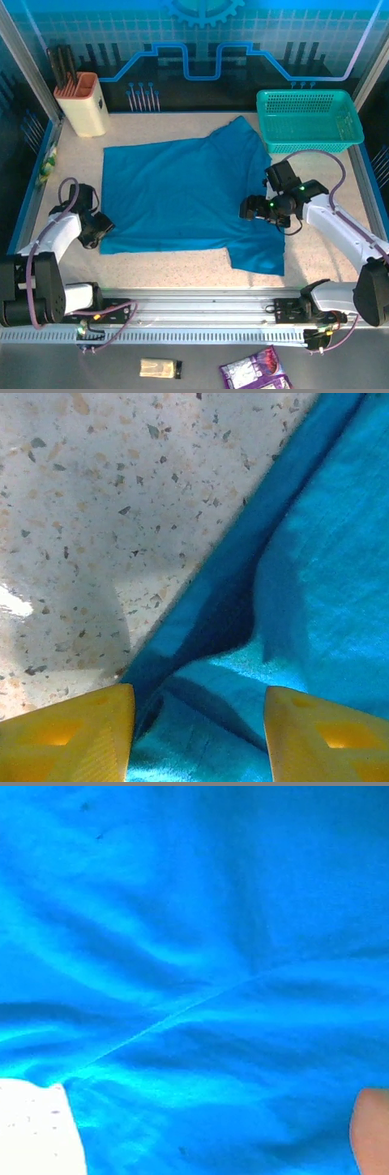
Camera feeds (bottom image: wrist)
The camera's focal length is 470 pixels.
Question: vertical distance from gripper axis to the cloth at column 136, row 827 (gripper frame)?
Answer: 3.0 centimeters up

